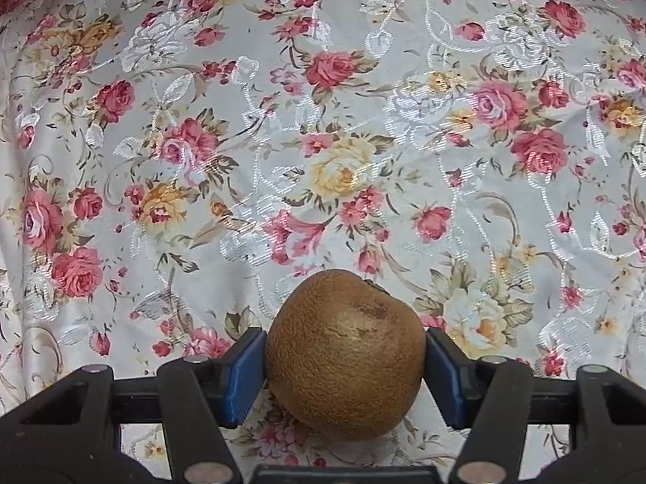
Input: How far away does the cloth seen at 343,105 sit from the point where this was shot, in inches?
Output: 8.3 in.
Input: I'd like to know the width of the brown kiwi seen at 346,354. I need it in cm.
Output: 4.9 cm.
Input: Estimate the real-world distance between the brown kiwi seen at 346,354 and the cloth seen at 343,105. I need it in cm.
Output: 12.8 cm.
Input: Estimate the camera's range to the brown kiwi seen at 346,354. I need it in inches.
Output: 4.8 in.
